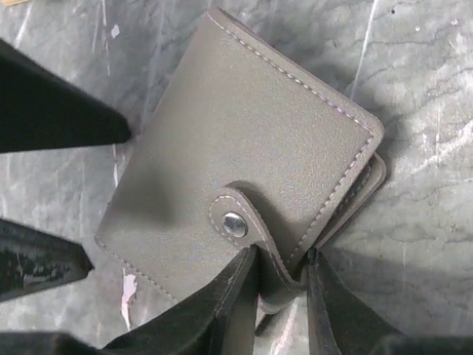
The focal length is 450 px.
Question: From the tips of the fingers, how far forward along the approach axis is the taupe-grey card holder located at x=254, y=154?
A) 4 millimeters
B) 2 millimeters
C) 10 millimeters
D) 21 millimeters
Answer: D

